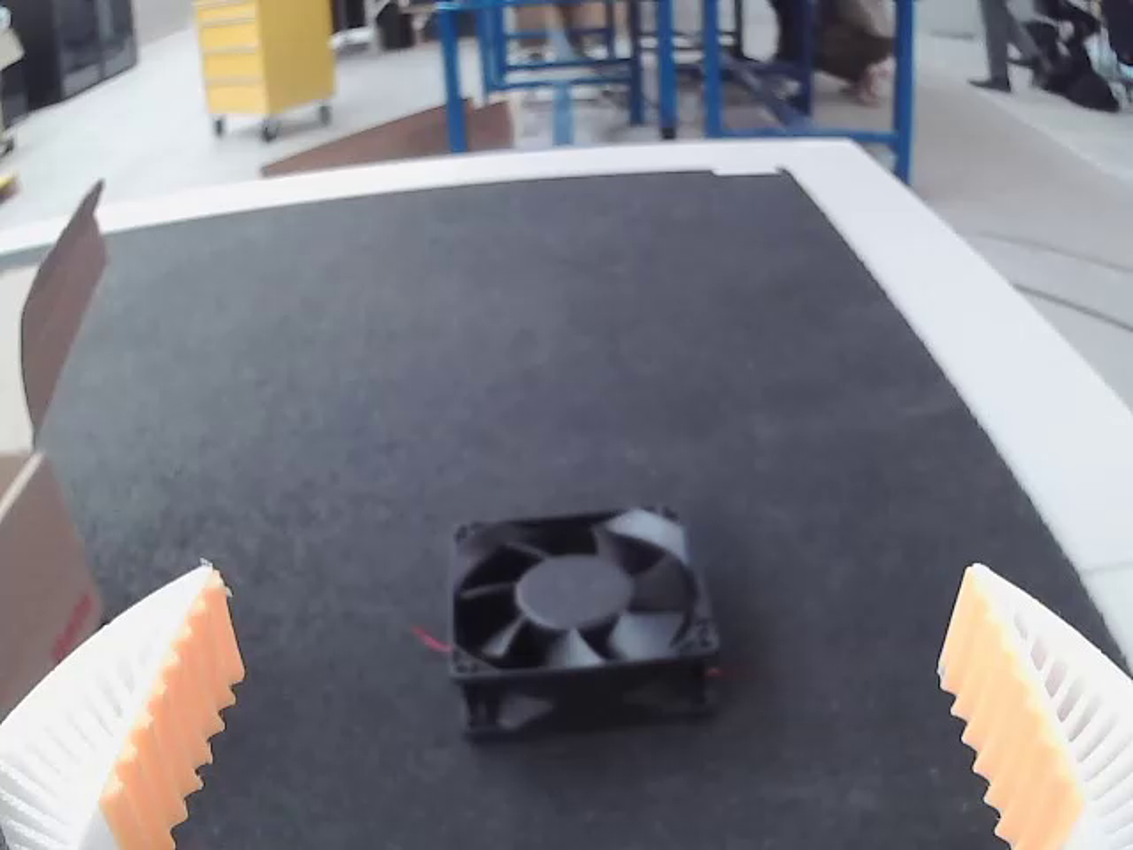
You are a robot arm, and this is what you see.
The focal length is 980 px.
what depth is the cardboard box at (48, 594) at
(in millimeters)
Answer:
About 338 millimetres.
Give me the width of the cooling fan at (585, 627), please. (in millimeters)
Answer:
It's about 92 millimetres across.
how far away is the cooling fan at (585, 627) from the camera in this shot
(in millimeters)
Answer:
Estimated at 341 millimetres.
